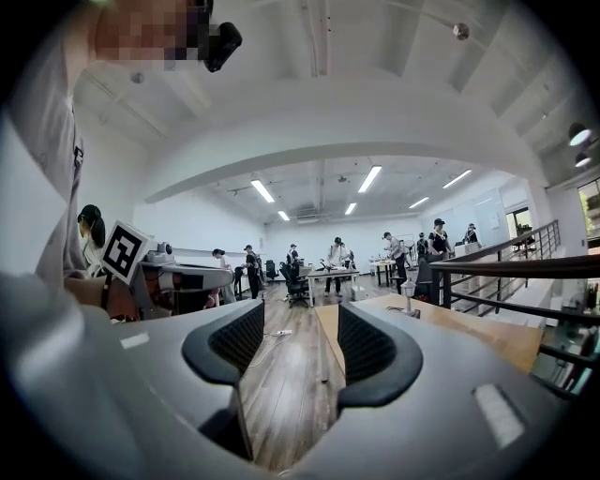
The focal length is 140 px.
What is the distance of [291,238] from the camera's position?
6.226 m

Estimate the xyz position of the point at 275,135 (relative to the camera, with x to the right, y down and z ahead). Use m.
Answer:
(-0.258, -1.029, 1.277)

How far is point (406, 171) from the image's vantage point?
4062 millimetres

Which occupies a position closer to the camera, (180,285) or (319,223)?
(180,285)

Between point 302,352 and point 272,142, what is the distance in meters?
2.524

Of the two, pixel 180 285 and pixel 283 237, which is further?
pixel 283 237

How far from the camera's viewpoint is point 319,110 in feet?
4.150

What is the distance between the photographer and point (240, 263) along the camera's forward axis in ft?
15.985

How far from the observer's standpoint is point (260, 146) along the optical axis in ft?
4.194

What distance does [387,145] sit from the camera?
3.852ft

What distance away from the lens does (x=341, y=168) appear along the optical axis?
13.109 feet

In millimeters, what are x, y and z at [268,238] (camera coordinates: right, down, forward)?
(-1434, 172, 6339)

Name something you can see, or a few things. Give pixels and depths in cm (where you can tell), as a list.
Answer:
- lamp post model (409, 291): 61.6 cm
- table (451, 324)

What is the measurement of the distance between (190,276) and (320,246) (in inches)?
235.23

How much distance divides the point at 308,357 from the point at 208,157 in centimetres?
270.5

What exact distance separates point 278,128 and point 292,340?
2803mm

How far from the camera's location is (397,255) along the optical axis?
149.62 inches

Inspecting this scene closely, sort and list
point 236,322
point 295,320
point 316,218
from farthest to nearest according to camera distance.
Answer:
point 316,218 → point 295,320 → point 236,322
